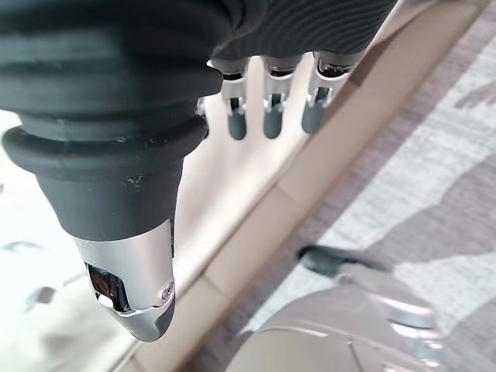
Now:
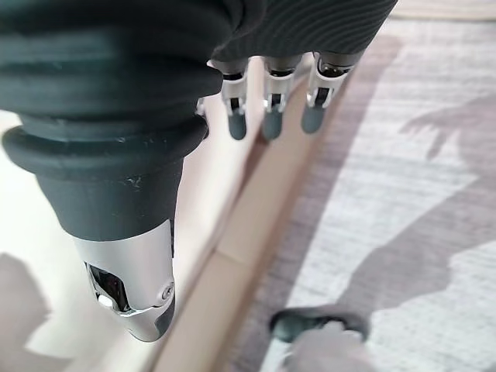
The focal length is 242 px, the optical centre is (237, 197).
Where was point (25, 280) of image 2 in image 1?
hidden
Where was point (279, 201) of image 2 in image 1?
[354, 150]
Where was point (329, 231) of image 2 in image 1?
[383, 187]
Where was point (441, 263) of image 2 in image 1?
[482, 242]
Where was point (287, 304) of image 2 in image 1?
[318, 242]
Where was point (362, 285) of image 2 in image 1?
[396, 243]
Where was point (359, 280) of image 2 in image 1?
[394, 238]
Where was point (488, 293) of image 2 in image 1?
out of view
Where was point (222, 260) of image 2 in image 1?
[280, 195]
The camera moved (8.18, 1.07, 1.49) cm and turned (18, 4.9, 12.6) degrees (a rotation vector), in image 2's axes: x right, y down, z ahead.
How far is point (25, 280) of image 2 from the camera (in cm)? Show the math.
Same point in image 1: hidden, so can't triangulate
Depth ≈ 27.1 cm
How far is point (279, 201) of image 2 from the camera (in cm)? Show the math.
Same point in image 1: (354, 150)
Lens distortion: small
Corrected for the turn = (354, 150) rotated by (-18, -4.9, -12.6) degrees = (323, 206)
Parallax in x = 323 - 279 = 44 px
Pixels from centre = 323 - 237 = 86 px
Depth = (focal length * move right - pixels from centre * move ahead) / parallax = (242 * 8.18 - 86 * 1.49) / 44 = (1979.56 - 128.14) / 44 = 1851.42 / 44 = 42.1 cm
